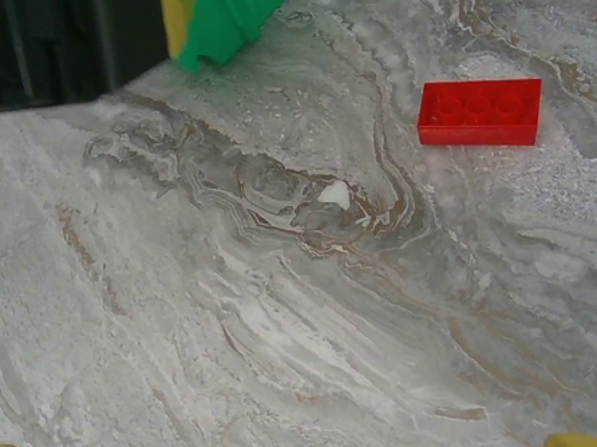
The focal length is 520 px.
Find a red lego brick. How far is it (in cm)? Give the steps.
Pixel: (463, 113)
Edges: (420, 112), (538, 112)
Size in the image = 538 - 420 = 118 px
True size ≈ 6.3 cm
Depth = focal length * true size / size in the image = 520 * 6.3 / 118 = 27.8 cm
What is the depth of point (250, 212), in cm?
35.0
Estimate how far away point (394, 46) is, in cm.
35.8
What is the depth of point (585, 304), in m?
0.259
